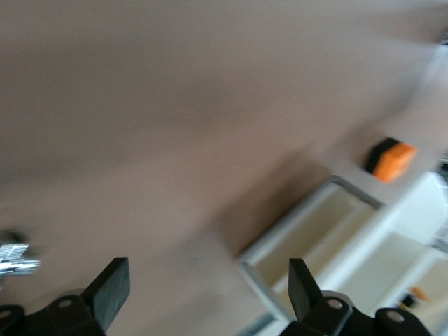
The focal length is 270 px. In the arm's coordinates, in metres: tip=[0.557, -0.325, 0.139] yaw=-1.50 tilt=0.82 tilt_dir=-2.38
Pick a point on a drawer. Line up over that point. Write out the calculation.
Drawer: at (329, 231)
Spot straight below the gripper: (127, 156)
Offset right in the image: about 0.324 m
Offset up in the image: about -0.294 m
Image right, in the arm's axes = (cos(yaw), sin(yaw)) = (cos(-1.50), sin(-1.50)) = (0.071, -0.997)
Image up, in the arm's axes = (-sin(yaw), cos(yaw)) = (0.997, 0.071)
Move = offset right * image right + offset up * image up = 0.324 * (0.071, -0.997) + (-0.294) * (0.997, 0.071) = (-0.270, -0.344) m
New position = tip + move = (0.557, -0.325) + (-0.270, -0.344) = (0.287, -0.669) m
Length of the move = sqrt((-0.270)^2 + (-0.344)^2) = 0.437 m
Already lined up (within 0.02 m)? 0.437 >= 0.02, so no
